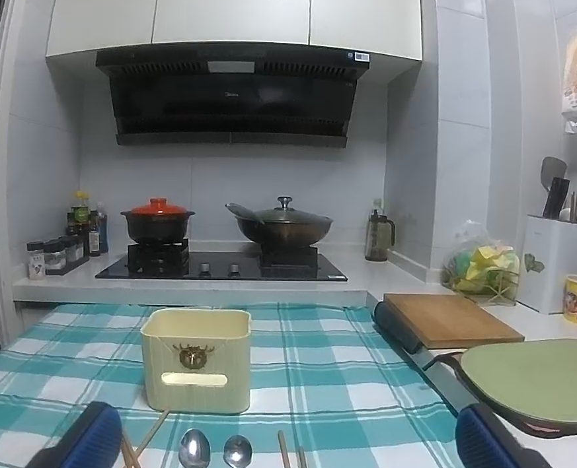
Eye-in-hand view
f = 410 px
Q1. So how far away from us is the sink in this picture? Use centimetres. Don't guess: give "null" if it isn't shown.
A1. null

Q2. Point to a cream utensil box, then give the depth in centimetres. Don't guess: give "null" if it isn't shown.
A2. <195, 360>, 53.8 centimeters

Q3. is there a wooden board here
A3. yes

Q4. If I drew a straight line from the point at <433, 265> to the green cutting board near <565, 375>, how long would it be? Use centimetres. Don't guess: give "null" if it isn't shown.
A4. About 68.7 centimeters, straight-line.

